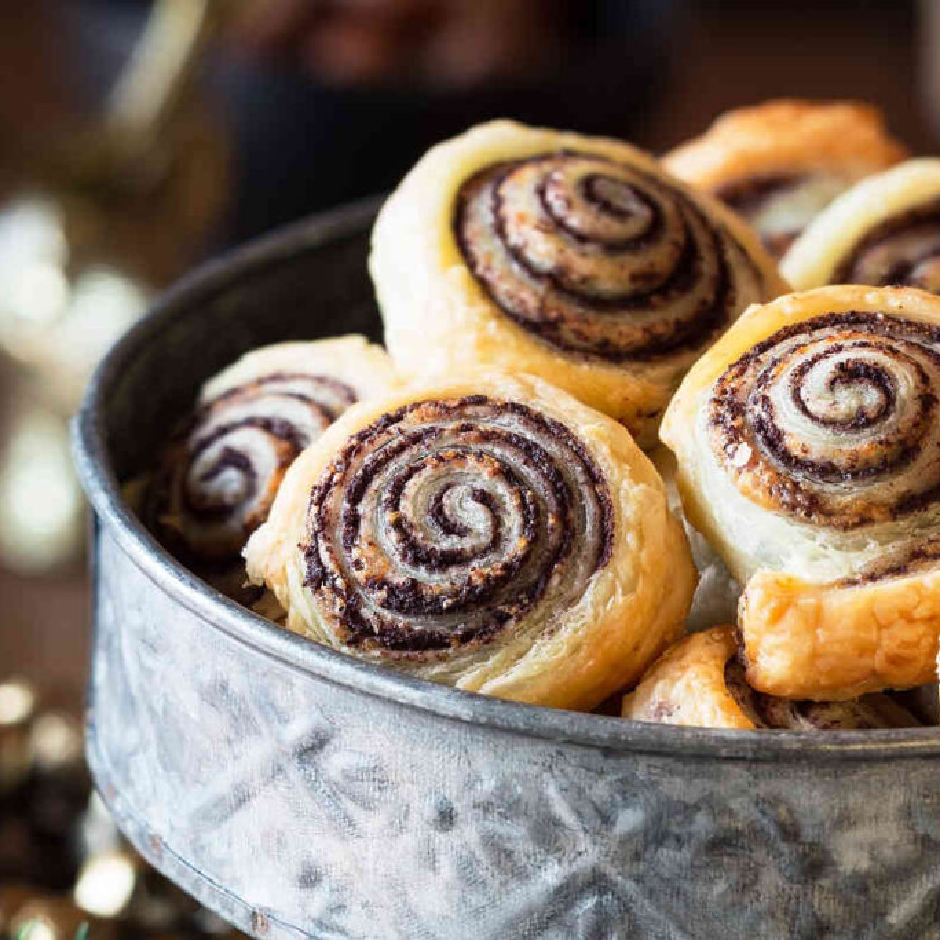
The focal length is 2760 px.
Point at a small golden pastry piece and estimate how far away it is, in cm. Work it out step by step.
Pixel: (481, 542)
Endpoints: (274, 505), (692, 581)
Size in pixels = sqrt((692 - 274)^2 + (581 - 505)^2) = 425 px
Physical size: about 5.7 cm
Distance = focal length * physical size / size in pixels = 2760 * 5.7 / 425 = 37.0 cm
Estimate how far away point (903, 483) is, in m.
0.37
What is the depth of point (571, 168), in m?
0.41
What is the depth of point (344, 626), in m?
0.36
